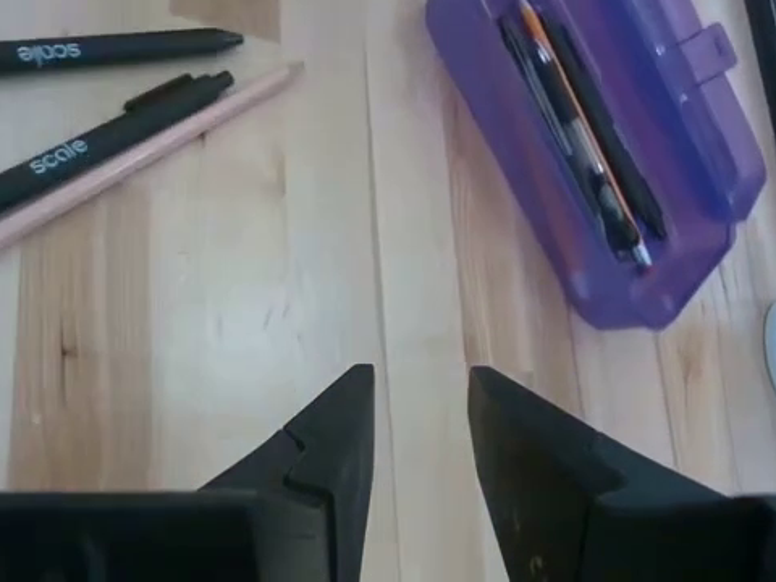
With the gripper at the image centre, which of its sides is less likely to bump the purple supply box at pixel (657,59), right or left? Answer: left
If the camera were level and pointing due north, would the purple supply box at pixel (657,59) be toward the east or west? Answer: east
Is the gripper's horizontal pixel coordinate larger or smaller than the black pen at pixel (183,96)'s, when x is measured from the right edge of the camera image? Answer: smaller
